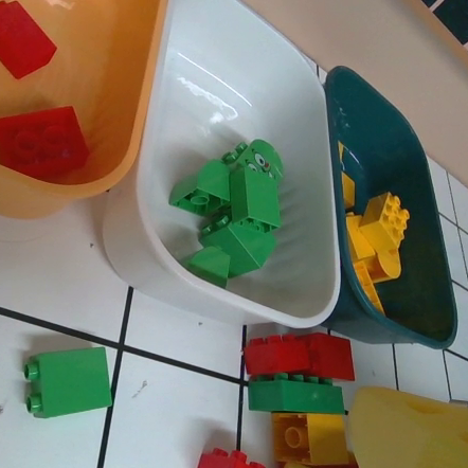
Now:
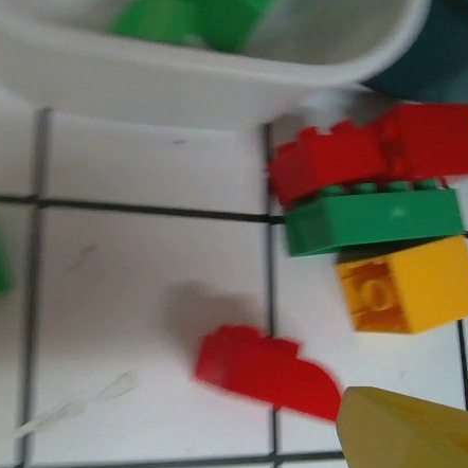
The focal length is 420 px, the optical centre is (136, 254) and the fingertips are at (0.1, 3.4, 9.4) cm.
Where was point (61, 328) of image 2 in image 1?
[123, 437]
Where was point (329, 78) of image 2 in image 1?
[288, 321]
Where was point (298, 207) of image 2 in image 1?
[262, 380]
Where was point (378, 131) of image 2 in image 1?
[307, 345]
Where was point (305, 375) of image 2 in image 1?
out of view
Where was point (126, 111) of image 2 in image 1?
[181, 303]
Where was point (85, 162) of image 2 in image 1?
[148, 326]
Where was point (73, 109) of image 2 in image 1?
[148, 293]
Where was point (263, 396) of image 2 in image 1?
out of view
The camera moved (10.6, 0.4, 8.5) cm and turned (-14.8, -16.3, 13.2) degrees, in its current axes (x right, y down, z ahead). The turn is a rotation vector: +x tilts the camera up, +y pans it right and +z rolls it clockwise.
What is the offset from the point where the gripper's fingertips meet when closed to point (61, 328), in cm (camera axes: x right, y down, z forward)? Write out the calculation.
Match in image 1: (123, 437)
Lens distortion: small
Without the rotation = (123, 437) rotated by (14.8, 16.3, -13.2) degrees = (270, 308)
Disparity in x = 270 - 61 = 209 px
Pixels from centre = 270 - 136 = 134 px
Depth = (focal length * move right - pixels from centre * move ahead) / disparity = (420 * 10.6 - 134 * 8.5) / 209 = (4452 - 1139) / 209 = 3313 / 209 = 15.9 cm
Right of the camera = (x - centre x) * depth / focal length = (61 - 136) * 15.9 / 420 = -2.8 cm
Down from the camera = (y - centre y) * depth / focal length = (328 - 254) * 15.9 / 420 = 2.8 cm
Offset = (right, down, depth) - fingertips = (-2.8, 2.8, 15.9) - (0.1, 3.4, 9.4) = (-2.9, -0.6, 6.5) cm
Between the fingers? no
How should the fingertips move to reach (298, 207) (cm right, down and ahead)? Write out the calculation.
Match in image 1: (262, 380)
Lens distortion: small
Without the rotation = (262, 380) rotated by (14.8, 16.3, -13.2) degrees = (417, 228)
Disparity in x = 417 - 298 = 119 px
Pixels from centre = 417 - 136 = 281 px
Depth = (focal length * move right - pixels from centre * move ahead) / disparity = (420 * 10.6 - 281 * 8.5) / 119 = (4452 - 2388.5) / 119 = 2063.5 / 119 = 17.3 cm
Right of the camera = (x - centre x) * depth / focal length = (298 - 136) * 17.3 / 420 = 6.7 cm
Down from the camera = (y - centre y) * depth / focal length = (207 - 254) * 17.3 / 420 = -1.9 cm
Offset = (right, down, depth) - fingertips = (6.7, -1.9, 17.3) - (0.1, 3.4, 9.4) = (6.6, -5.3, 7.9) cm
Between the fingers? no
